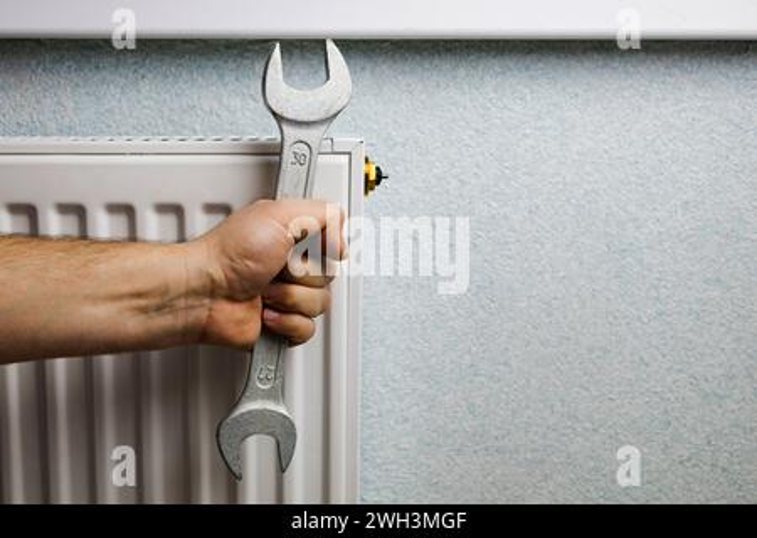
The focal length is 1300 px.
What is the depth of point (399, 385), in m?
0.998
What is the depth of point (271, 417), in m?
0.850
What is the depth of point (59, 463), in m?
0.918
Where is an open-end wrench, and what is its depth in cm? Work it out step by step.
Pixel: (291, 184)
Edge pixels: (241, 476), (328, 39)
Span in the image = √((328 − 241)² + (476 − 39)²) = 446 px
Actual span ≈ 28.3 cm
Depth = focal length × actual span / span in the image = 1300 × 28.3 / 446 = 82.5 cm
